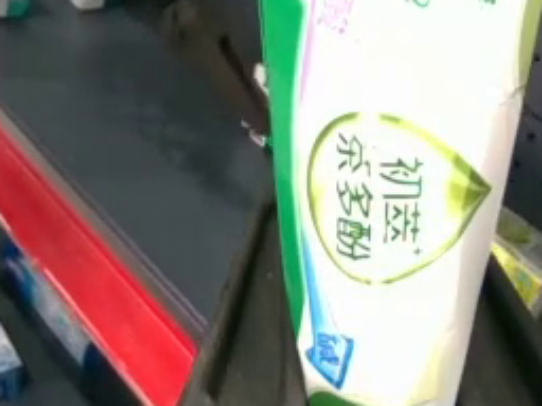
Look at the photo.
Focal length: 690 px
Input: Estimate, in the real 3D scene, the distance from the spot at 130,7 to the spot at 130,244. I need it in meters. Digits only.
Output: 0.285
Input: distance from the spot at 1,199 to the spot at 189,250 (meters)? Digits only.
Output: 0.114
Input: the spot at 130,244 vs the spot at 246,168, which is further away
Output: spot at 246,168
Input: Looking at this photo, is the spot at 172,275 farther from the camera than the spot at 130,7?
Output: No.
